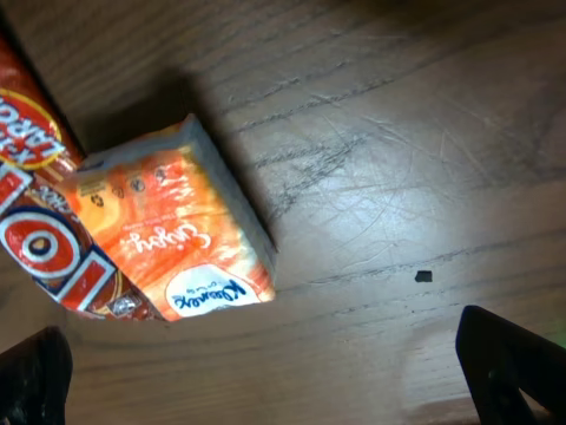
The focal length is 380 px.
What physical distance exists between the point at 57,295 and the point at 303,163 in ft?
0.379

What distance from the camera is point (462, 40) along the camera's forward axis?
0.118 metres

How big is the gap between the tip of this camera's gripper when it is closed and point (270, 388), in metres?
0.145

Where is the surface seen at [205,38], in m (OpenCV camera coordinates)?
(-0.025, -0.056, 0.122)

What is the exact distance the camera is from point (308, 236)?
16.2 cm

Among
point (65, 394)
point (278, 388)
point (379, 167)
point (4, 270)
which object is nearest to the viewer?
point (65, 394)

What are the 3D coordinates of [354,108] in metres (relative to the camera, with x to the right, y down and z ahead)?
(0.024, -0.035, 0.131)

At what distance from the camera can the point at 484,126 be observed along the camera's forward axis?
5.20 inches

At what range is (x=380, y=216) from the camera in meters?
0.154

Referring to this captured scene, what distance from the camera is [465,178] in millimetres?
143

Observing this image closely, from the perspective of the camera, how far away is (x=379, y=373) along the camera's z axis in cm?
20.6

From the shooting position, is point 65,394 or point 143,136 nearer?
point 65,394

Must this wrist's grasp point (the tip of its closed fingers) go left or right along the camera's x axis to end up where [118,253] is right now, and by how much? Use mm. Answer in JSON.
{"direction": "left", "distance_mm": 52}

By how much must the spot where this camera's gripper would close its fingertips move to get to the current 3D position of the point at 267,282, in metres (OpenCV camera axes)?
(0.002, -0.008, 0.050)

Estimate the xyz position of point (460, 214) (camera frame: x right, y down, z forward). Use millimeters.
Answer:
(67, 1, 151)

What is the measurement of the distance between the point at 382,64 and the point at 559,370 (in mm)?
93

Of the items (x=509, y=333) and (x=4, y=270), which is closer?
(x=509, y=333)

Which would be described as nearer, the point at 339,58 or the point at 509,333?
the point at 509,333

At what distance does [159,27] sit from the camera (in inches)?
4.76

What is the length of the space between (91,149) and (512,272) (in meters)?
0.178

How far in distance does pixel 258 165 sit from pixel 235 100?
1.02 inches

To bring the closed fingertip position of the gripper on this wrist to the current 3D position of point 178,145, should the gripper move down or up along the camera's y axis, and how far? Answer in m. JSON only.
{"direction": "up", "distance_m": 0.056}

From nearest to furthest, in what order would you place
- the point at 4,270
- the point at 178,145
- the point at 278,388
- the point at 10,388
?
the point at 10,388 < the point at 178,145 < the point at 4,270 < the point at 278,388

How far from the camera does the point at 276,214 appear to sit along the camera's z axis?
0.157 metres

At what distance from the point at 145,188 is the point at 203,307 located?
5.5 centimetres

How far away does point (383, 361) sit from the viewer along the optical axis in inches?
7.90

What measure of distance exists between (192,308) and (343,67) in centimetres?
10.4
